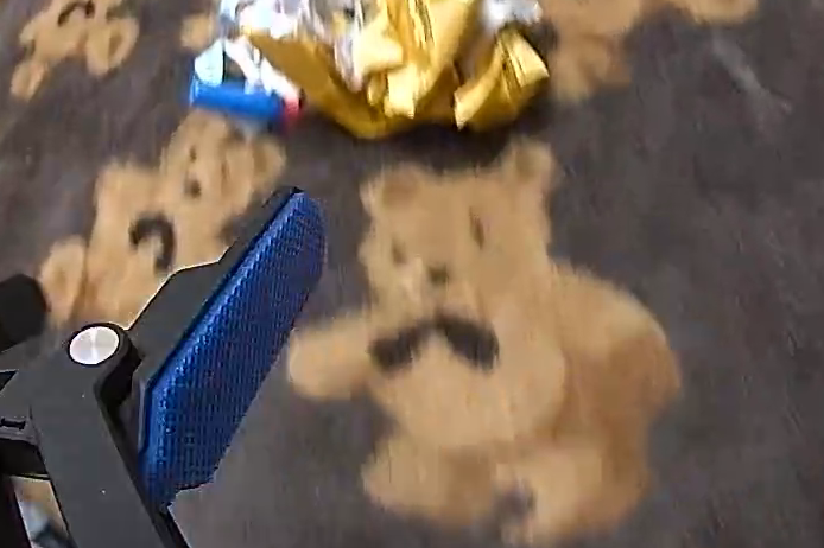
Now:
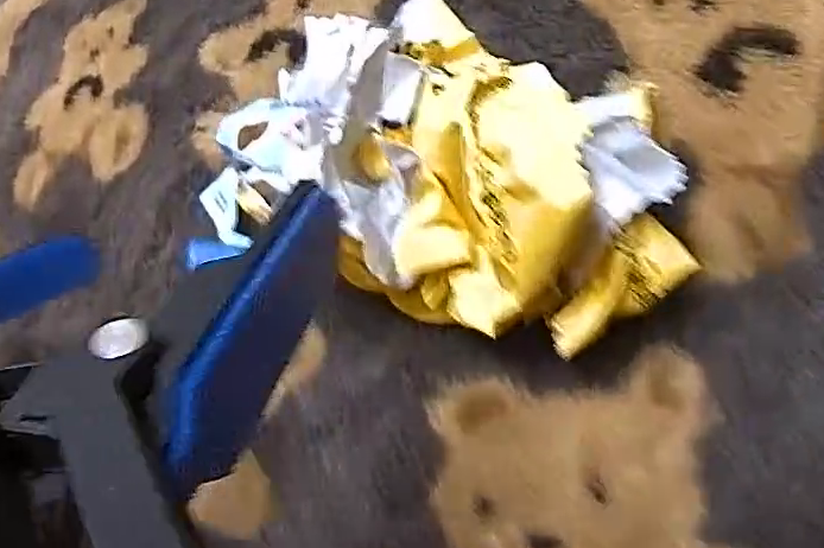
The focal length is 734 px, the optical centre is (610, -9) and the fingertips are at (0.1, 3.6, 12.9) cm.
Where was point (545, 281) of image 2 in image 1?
[447, 66]
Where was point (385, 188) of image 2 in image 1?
[345, 25]
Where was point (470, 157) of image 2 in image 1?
out of view
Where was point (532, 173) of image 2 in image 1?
out of view
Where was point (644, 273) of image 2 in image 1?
[512, 66]
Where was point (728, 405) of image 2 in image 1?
[570, 173]
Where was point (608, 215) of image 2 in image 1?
[492, 18]
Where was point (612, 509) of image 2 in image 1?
[488, 249]
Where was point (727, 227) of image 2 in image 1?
[574, 68]
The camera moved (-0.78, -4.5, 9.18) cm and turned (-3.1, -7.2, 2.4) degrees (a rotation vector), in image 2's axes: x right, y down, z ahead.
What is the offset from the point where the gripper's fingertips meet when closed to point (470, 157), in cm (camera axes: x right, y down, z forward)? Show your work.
In image 1: out of view, so can't triangulate
Estimated depth ≈ 13.8 cm
Right of the camera = (x − centre x) × depth / focal length = (470 − 610) × 13.8 / 734 = -2.6 cm
Down from the camera = (y − centre y) × depth / focal length = (157 − (-9)) × 13.8 / 734 = 3.1 cm
Offset = (right, down, depth) − fingertips = (-2.6, 3.1, 13.8) − (0.1, 3.6, 12.9) = (-2.7, -0.5, 0.9) cm
If I closed now, would that point be between the fingertips? maybe
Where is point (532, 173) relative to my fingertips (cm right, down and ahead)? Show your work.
In image 1: out of view, so can't triangulate
Estimated depth ≈ 12.8 cm
Right of the camera = (x − centre x) × depth / focal length = (532 − 610) × 12.8 / 734 = -1.4 cm
Down from the camera = (y − centre y) × depth / focal length = (173 − (-9)) × 12.8 / 734 = 3.2 cm
Offset = (right, down, depth) − fingertips = (-1.4, 3.2, 12.8) − (0.1, 3.6, 12.9) = (-1.5, -0.4, -0.1) cm
If I closed now, would that point be between the fingertips? yes
